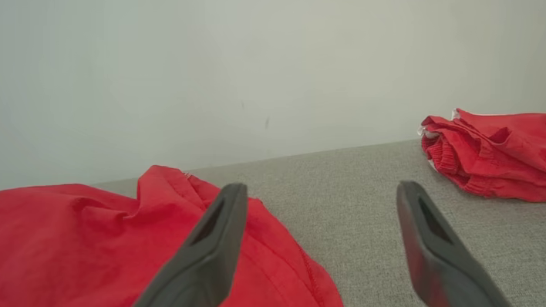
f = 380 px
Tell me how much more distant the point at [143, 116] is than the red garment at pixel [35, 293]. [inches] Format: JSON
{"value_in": 14.9}
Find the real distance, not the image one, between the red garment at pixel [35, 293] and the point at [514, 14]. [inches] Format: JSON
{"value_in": 24.1}
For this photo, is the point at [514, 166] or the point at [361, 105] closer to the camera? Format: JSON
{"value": "point at [514, 166]"}
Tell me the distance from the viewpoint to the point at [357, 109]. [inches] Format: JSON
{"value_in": 23.0}
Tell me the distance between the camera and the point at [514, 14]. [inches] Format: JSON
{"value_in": 19.0}
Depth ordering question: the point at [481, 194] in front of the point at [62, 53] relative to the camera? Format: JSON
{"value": true}
